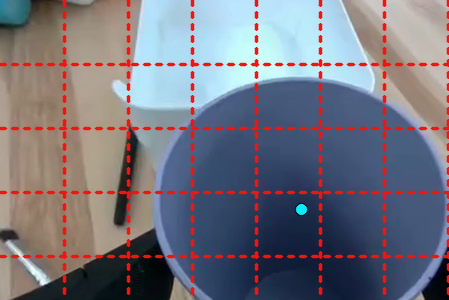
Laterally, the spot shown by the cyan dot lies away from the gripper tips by 0.6 cm to the right.
